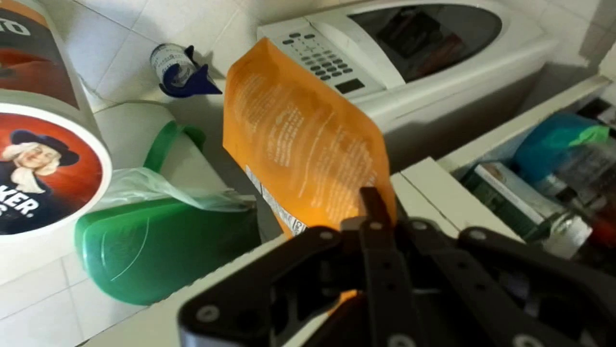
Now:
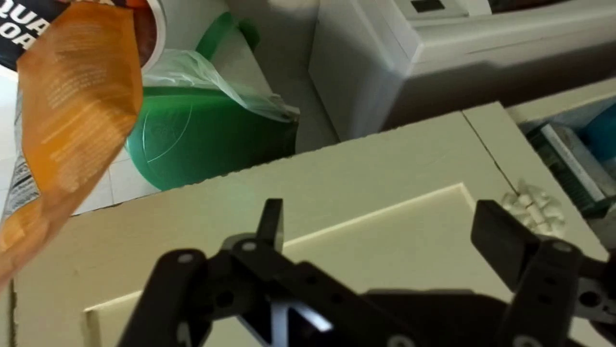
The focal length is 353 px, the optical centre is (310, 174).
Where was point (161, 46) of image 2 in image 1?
[108, 177]
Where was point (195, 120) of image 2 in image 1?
[154, 230]
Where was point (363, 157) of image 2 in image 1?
hidden
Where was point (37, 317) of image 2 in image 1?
out of view
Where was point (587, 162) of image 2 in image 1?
[521, 190]
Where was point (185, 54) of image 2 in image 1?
[134, 171]
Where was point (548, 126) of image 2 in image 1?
[480, 166]
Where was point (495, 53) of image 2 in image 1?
[417, 112]
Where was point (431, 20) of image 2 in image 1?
[356, 98]
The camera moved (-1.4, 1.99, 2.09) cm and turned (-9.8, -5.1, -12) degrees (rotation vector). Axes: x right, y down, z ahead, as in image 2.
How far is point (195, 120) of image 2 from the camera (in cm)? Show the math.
Match in image 1: (154, 230)
Lens distortion: small
Corrected for the turn = (154, 230) rotated by (9.8, 5.1, 12) degrees = (189, 140)
Parallax in y = 140 − 120 = 20 px
Pixels from centre = 140 − 174 = -34 px
Depth = (focal length × move down − pixels from centre × move ahead) ÷ parallax = (353 × 1.99 − (-34) × 2.09) ÷ 20 = (702.47 − (-71.06)) ÷ 20 = 773.53 ÷ 20 = 38.7 cm
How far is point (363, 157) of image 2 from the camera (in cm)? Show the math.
Match in image 1: hidden, so can't triangulate
Depth ≈ 31.1 cm
